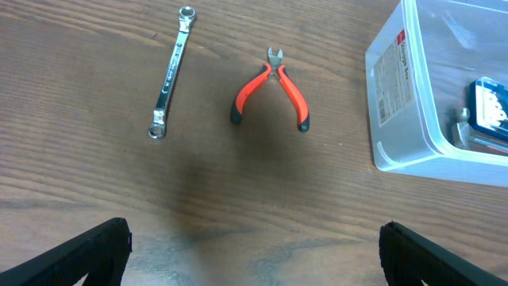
Query: How far should I advance the hand so its fingertips are level with the container at pixel column 438, row 48? [centimeters] Return JSON.
Result: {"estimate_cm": 28.3}
Query: How far should I advance the hand so its fingertips are level with the white label at pixel column 394, row 84? [centimeters] Return JSON.
Result: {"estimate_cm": 15.8}
Query: How far should I advance the hand so its fingertips are level with the wrench at pixel column 161, row 118? [centimeters] Return JSON.
Result: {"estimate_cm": 17.0}
Query: How far should I advance the hand so its fingertips are level with the pliers at pixel column 274, row 66? [centimeters] Return JSON.
Result: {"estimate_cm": 24.2}
Query: Calculate the tool-frame translation, excluding approach, that aligns the gripper with the container at pixel column 438, row 48. [centimeters] Return JSON. Positive means right and up.
Result: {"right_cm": 23.8, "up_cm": 3.7}
Query: you need to point at the pliers at pixel column 274, row 66 - up or down in your camera picture? Return JSON.
Result: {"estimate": "up"}
